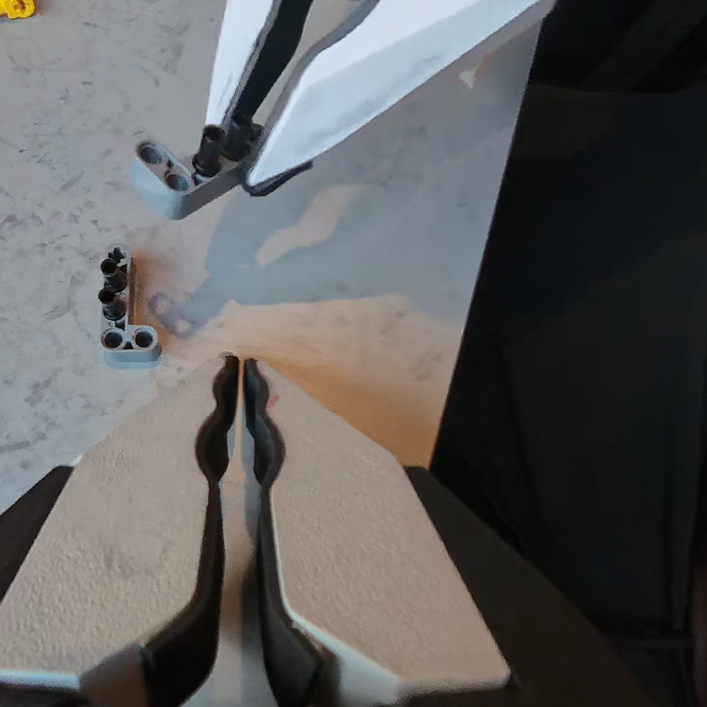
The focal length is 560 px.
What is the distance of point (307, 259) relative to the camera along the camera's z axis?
16.7cm

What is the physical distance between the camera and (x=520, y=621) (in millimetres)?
73

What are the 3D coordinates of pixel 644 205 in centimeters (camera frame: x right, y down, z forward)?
(12.7, -6.4, 30.4)

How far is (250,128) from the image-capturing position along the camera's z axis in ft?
0.41

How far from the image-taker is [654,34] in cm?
71.5

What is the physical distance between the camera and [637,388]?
28.3cm

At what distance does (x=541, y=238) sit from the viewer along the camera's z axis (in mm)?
301

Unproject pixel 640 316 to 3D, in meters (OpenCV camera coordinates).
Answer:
(0.122, -0.013, 0.290)

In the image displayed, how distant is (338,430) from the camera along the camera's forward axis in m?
0.10

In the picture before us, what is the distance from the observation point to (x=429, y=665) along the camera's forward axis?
6.5cm

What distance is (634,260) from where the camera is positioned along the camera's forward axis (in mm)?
296

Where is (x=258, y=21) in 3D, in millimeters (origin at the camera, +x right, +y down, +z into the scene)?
(-21, -63, 116)
